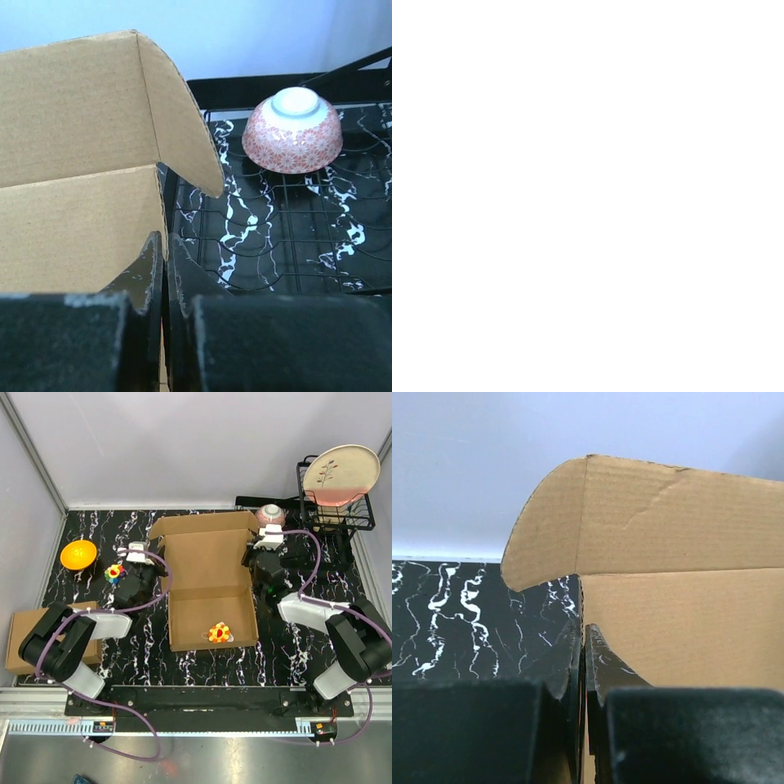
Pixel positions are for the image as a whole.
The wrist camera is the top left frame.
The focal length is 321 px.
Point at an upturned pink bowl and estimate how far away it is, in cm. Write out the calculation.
Pixel: (292, 130)
Endpoints: (244, 130), (341, 130)
Span in pixels = 341 - 244 = 97 px
Real span ≈ 10.5 cm
Distance = focal length × real span / span in pixels = 321 × 10.5 / 97 = 34.7 cm
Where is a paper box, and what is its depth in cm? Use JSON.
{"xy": [26, 155], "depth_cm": 14.6}
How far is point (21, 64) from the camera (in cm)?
12.5
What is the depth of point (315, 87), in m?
0.396
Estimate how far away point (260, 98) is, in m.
0.421
